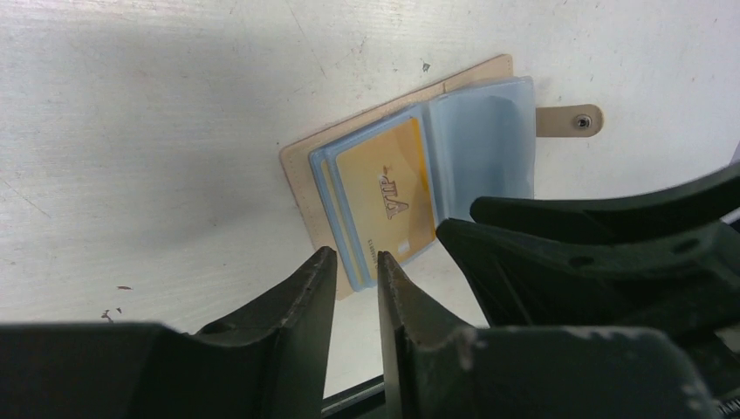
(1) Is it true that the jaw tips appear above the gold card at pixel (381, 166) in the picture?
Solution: No
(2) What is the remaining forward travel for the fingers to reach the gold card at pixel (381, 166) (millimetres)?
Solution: 68mm
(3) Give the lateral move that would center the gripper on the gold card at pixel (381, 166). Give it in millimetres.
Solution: Right by 12mm
